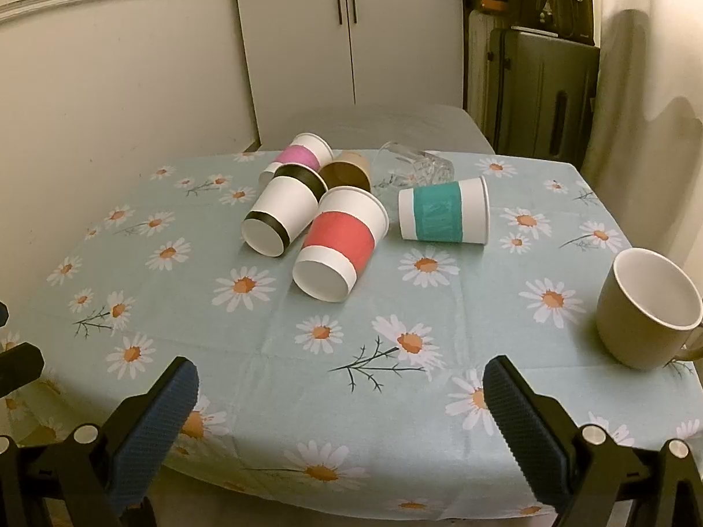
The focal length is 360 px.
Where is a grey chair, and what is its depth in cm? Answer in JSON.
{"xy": [389, 129], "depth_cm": 78.6}
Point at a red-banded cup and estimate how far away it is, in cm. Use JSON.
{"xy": [338, 245], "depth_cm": 30.0}
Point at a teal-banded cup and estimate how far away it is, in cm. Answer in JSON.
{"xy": [445, 218], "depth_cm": 33.9}
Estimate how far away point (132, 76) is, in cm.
83.5
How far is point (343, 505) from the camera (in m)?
0.24
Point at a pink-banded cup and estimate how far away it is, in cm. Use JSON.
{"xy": [300, 153], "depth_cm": 45.6}
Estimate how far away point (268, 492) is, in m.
0.26
